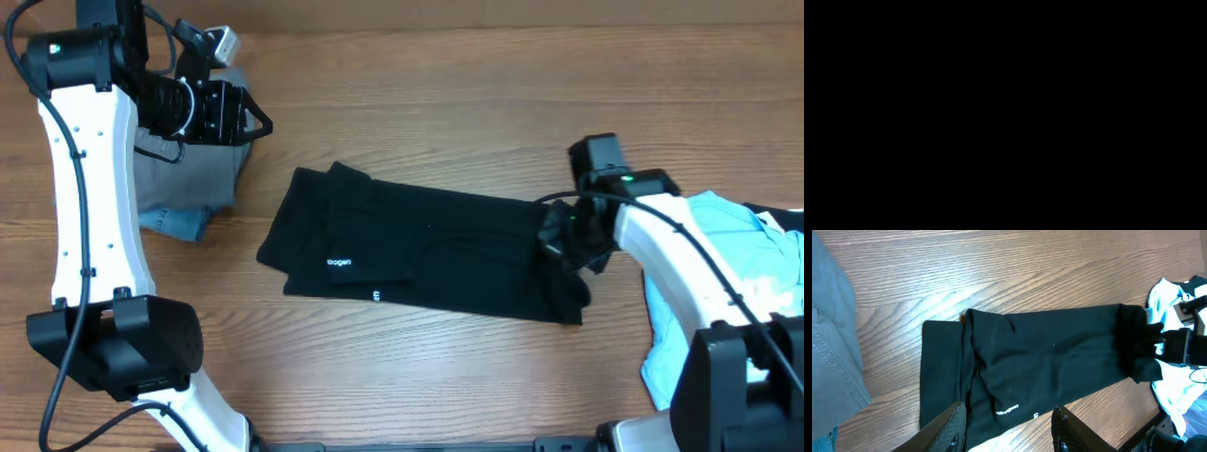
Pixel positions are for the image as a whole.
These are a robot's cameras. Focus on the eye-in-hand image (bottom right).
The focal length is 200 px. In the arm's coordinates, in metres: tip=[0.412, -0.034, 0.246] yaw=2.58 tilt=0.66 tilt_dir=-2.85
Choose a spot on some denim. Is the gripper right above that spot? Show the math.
Denim: at (830, 341)
Where the gripper would land: (937, 364)
Gap right in the picture: about -0.113 m
Gap up in the picture: about 0.034 m
Picture right, in the arm's axes = (cos(yaw), sin(yaw)) = (cos(2.58), sin(2.58)) = (-0.846, 0.533)
Picture up, in the arm's axes = (-sin(yaw), cos(yaw)) = (-0.533, -0.846)
Move = gap right * picture right + gap up * picture up = -0.113 * (-0.846, 0.533) + 0.034 * (-0.533, -0.846) = (0.077, -0.089) m
New position = tip + move = (0.412, -0.034) + (0.077, -0.089) = (0.489, -0.123) m
Length of the move = sqrt(0.077^2 + (-0.089)^2) = 0.118 m
Lined up (within 0.02 m)? 0.118 >= 0.02, so no
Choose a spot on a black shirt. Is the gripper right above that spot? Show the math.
Black shirt: at (1040, 360)
Where the gripper would land: (937, 364)
Gap right in the picture: about 0.185 m
Gap up in the picture: about 0.004 m
Picture right, in the arm's axes = (cos(yaw), sin(yaw)) = (cos(2.58), sin(2.58)) = (-0.846, 0.533)
Picture up, in the arm's axes = (-sin(yaw), cos(yaw)) = (-0.533, -0.846)
Move = gap right * picture right + gap up * picture up = 0.185 * (-0.846, 0.533) + 0.004 * (-0.533, -0.846) = (-0.159, 0.095) m
New position = tip + move = (0.412, -0.034) + (-0.159, 0.095) = (0.253, 0.061) m
Length of the move = sqrt((-0.159)^2 + 0.095^2) = 0.185 m
Lined up (within 0.02 m)? 0.185 >= 0.02, so no
